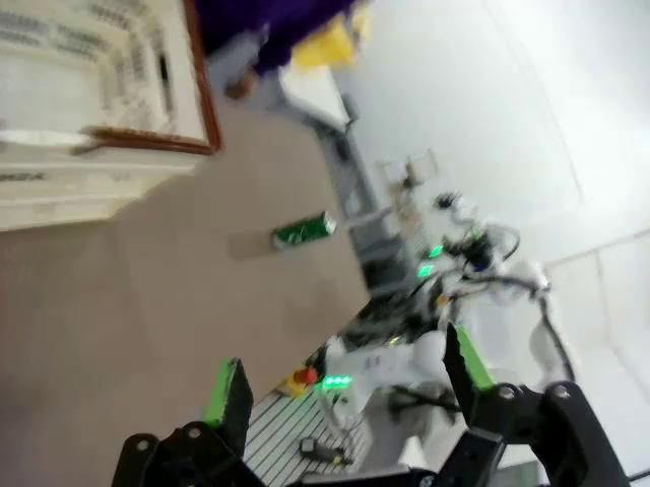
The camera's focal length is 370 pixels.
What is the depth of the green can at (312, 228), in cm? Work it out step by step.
Physical size ≈ 13.7 cm
Opposite edges: (273, 242), (334, 221)
Apparent size = √((334 − 273)² + (242 − 221)²) = 65 px
Distance = focal length × physical size ÷ apparent size = 370 × 13.7 ÷ 65 = 78.0 cm
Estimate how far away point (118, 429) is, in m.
0.350
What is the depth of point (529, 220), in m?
3.711
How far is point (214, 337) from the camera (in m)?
0.544
